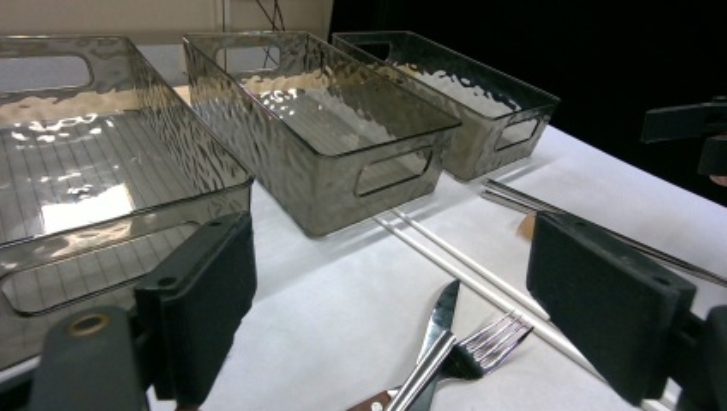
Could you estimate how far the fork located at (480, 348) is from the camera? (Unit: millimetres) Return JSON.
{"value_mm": 239}
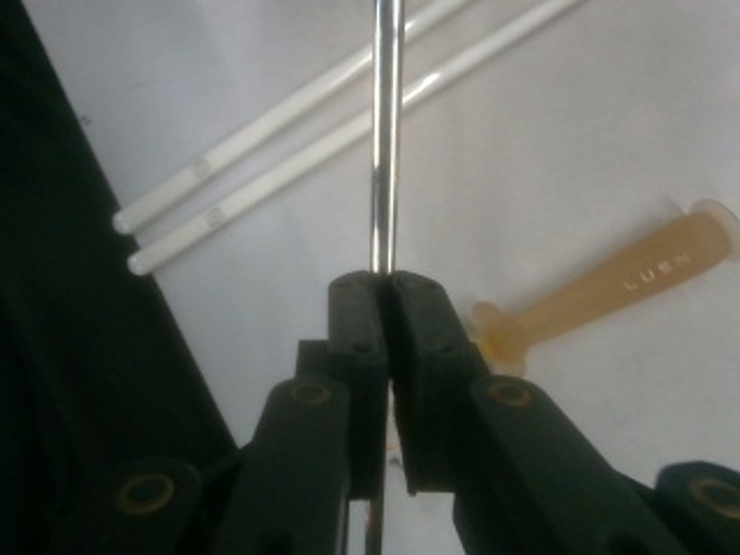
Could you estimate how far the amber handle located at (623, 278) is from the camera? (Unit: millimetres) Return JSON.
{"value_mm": 153}
